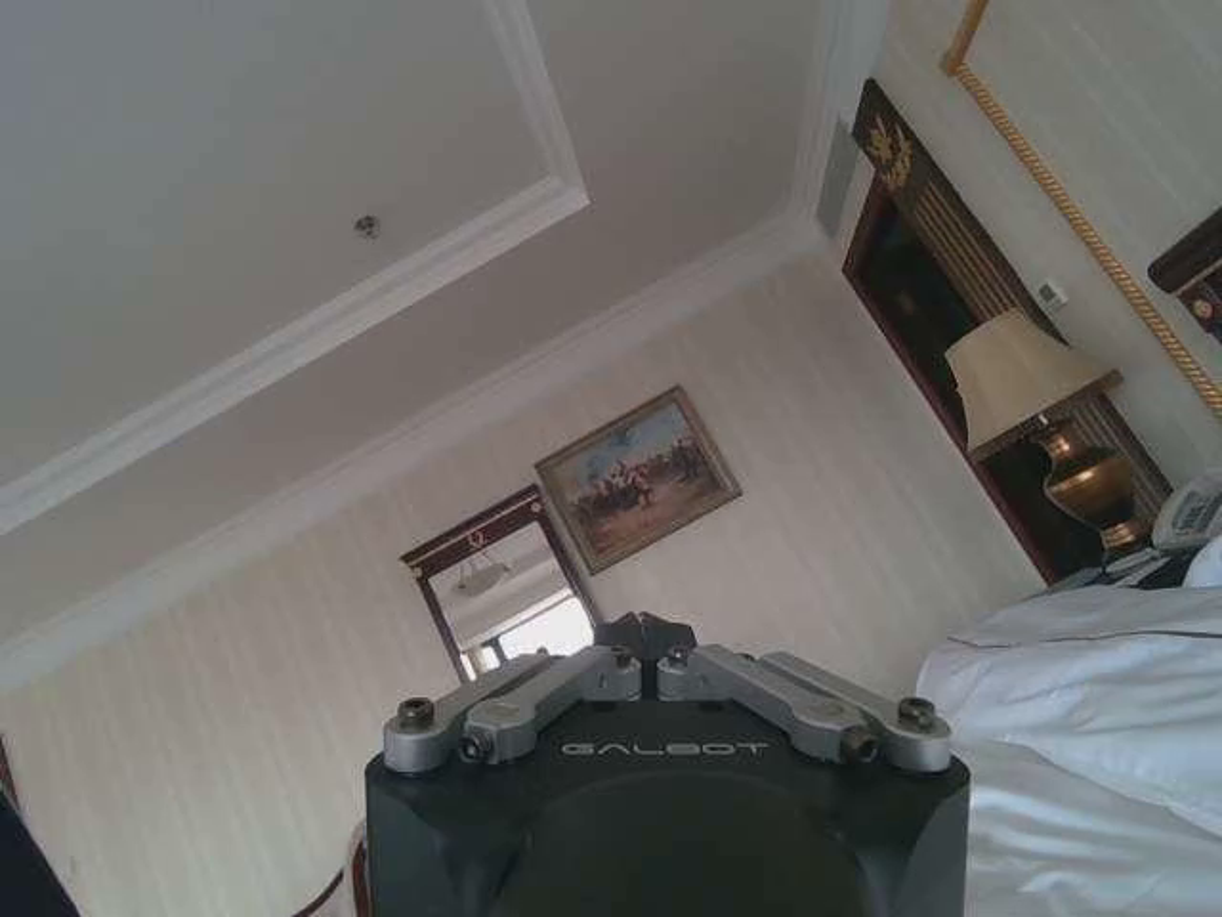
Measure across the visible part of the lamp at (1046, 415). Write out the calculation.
True size ≈ 57.2 cm
Opposite edges: (952, 347), (1131, 477)
Apparent size = √((1131 − 952)² + (477 − 347)²) = 221 px
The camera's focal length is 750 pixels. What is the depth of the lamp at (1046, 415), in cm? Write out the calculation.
Distance from the camera = focal length × true size ÷ apparent size = 750 × 57.2 ÷ 221 = 194.1 cm
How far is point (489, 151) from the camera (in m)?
2.466
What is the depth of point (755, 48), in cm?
245.4
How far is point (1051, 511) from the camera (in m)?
3.037
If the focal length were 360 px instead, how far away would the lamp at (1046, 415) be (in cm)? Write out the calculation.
Distance from the camera = focal length × true size ÷ apparent size = 360 × 57.2 ÷ 221 = 93.2 cm
